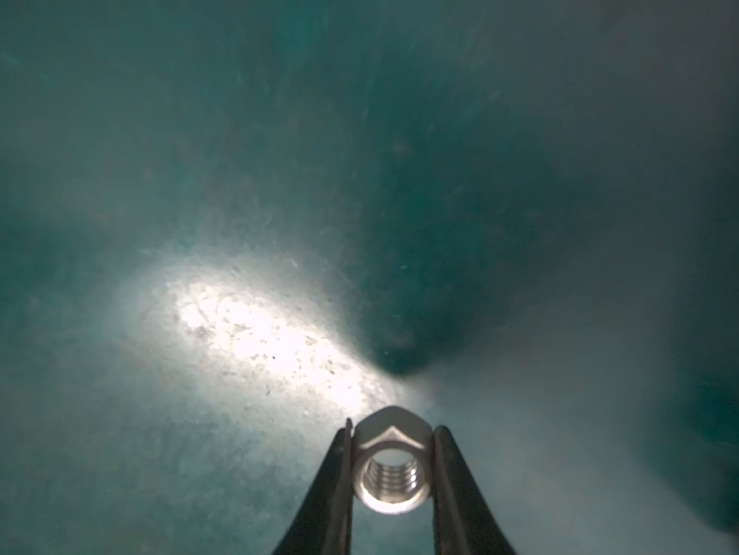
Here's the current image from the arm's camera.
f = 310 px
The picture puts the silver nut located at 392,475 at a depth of 0.073 m.
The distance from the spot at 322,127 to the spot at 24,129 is 0.101 m.
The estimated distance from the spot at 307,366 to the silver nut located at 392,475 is 0.062 m.
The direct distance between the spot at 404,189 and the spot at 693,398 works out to 0.141 m.
